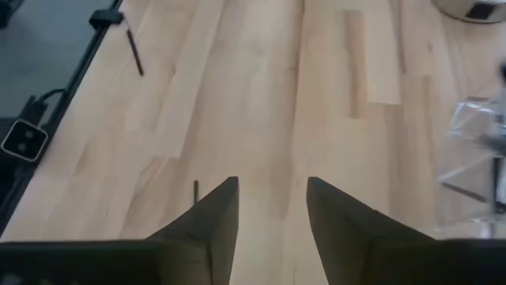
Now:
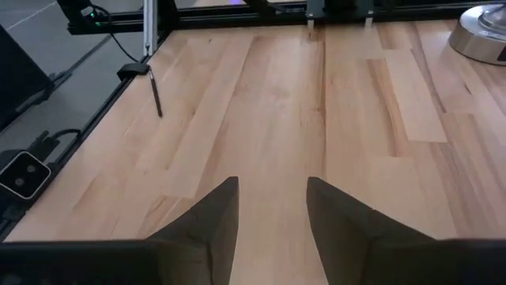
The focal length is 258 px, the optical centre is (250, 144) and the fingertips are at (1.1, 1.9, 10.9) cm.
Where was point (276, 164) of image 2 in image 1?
[251, 126]
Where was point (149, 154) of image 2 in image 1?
[136, 115]
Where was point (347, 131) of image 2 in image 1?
[316, 93]
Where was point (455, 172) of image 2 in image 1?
[401, 135]
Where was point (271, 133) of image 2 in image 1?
[247, 94]
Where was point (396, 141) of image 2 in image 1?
[357, 102]
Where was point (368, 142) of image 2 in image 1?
[333, 105]
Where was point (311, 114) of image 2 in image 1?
[285, 74]
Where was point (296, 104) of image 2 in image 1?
[272, 63]
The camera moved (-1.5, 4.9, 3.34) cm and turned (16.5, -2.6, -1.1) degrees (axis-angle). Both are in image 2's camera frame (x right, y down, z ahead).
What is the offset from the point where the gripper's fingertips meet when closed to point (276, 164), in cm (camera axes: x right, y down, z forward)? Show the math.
In image 1: (251, 126)
Lens distortion: small
With the camera's turn undone = (251, 126) rotated by (-16.5, 2.6, 1.1) degrees = (263, 201)
Shift in y = 201 - 164 = 37 px
Pixels from centre = 201 - 144 = 57 px
Depth = (focal length × move down - pixels from centre × move ahead) / shift = (258 × 4.9 - 57 × 3.34) / 37 = (1264.2 - 190.38) / 37 = 1073.82 / 37 = 29.0 cm
Right of the camera = (x - centre x) × depth / focal length = (276 - 250) × 29.0 / 258 = 2.9 cm
Down from the camera = (y - centre y) × depth / focal length = (164 - 144) × 29.0 / 258 = 2.2 cm
Offset = (right, down, depth) - fingertips = (2.9, 2.2, 29.0) - (1.1, 1.9, 10.9) = (1.8, 0.3, 18.1) cm
Between the fingers? no
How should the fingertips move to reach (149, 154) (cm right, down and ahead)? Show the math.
In image 1: (136, 115)
Lens distortion: small
With the camera's turn undone = (136, 115) rotated by (-16.5, 2.6, 1.1) degrees = (149, 188)
Shift in y = 188 - 154 = 34 px
Pixels from centre = 188 - 144 = 44 px
Depth = (focal length × move down - pixels from centre × move ahead) / shift = (258 × 4.9 - 44 × 3.34) / 34 = (1264.2 - 146.96) / 34 = 1117.24 / 34 = 32.9 cm
Right of the camera = (x - centre x) × depth / focal length = (149 - 250) × 32.9 / 258 = -12.9 cm
Down from the camera = (y - centre y) × depth / focal length = (154 - 144) × 32.9 / 258 = 1.3 cm
Offset = (right, down, depth) - fingertips = (-12.9, 1.3, 32.9) - (1.1, 1.9, 10.9) = (-14.0, -0.6, 22.0) cm
Between the fingers? no
